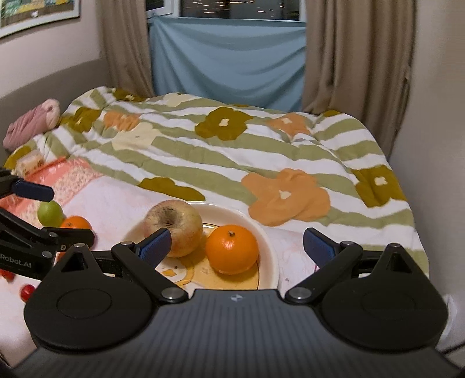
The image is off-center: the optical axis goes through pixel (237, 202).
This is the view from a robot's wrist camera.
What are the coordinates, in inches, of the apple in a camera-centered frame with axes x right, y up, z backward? (-2.7, -2.1, -9.1)
